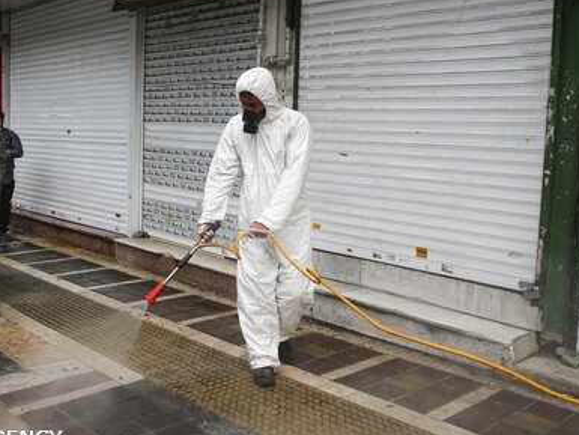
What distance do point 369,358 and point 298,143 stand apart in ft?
5.44

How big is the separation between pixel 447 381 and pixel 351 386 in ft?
2.13

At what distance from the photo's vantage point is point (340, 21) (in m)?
5.74

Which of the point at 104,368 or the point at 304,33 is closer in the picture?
the point at 104,368

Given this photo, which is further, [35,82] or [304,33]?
[35,82]

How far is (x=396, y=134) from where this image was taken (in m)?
5.38

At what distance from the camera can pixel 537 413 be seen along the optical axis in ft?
13.0

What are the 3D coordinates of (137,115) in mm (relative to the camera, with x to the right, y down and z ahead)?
(-1893, -1275, 8059)

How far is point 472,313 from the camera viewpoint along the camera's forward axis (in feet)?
16.4

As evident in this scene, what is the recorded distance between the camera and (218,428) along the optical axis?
11.7ft

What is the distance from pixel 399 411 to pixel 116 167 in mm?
5722

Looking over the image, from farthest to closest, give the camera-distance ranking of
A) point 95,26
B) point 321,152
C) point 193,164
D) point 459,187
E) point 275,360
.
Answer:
point 95,26, point 193,164, point 321,152, point 459,187, point 275,360

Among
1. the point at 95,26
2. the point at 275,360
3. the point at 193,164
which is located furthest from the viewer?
the point at 95,26

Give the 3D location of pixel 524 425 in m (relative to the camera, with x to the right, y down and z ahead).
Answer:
(1.30, 1.15, 3.78)

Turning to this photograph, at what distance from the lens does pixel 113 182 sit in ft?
28.1

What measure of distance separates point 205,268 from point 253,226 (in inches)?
105

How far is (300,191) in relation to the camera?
424 centimetres

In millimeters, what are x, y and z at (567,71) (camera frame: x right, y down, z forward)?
(1819, -960, 4417)

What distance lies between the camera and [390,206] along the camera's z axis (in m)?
5.47

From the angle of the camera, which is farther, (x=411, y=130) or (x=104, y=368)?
(x=411, y=130)

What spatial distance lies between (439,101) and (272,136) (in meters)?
1.51

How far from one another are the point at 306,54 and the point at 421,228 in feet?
6.43

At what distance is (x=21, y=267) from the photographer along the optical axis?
24.6ft
